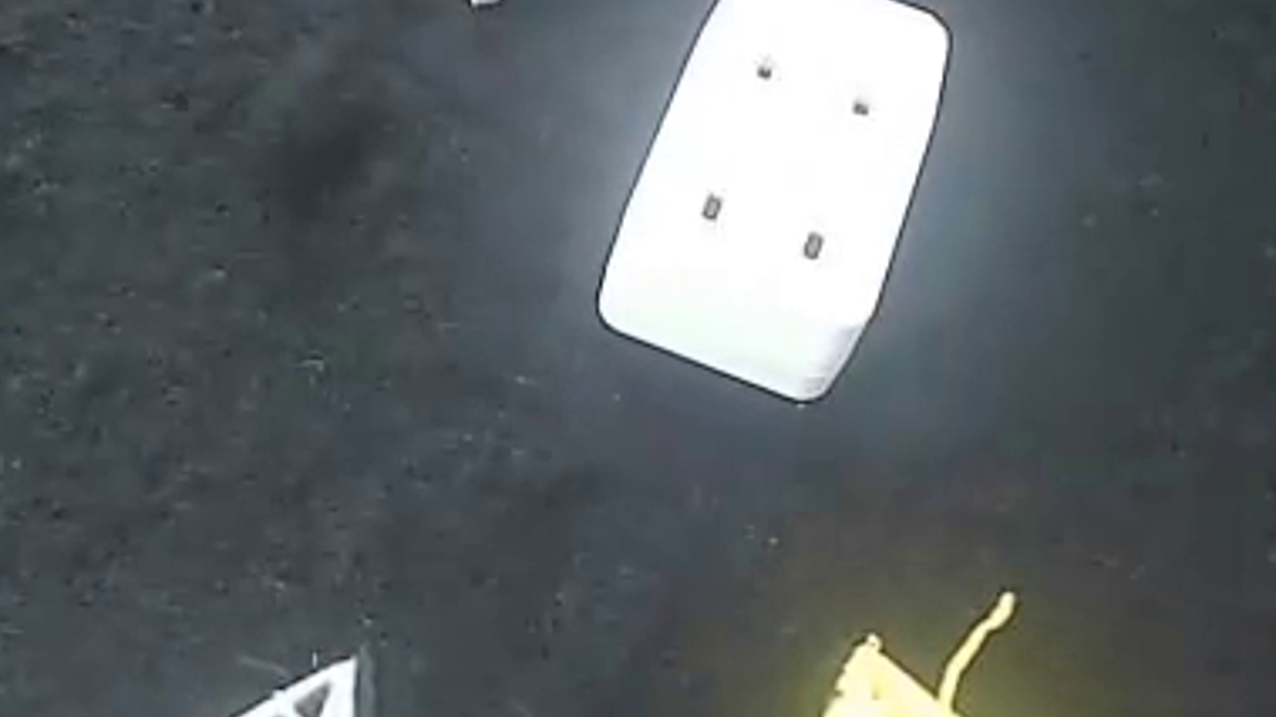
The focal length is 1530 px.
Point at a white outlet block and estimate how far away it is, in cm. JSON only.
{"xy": [772, 200], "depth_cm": 17.2}
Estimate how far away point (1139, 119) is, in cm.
20.7
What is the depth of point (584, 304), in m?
0.189
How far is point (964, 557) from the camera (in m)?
0.183
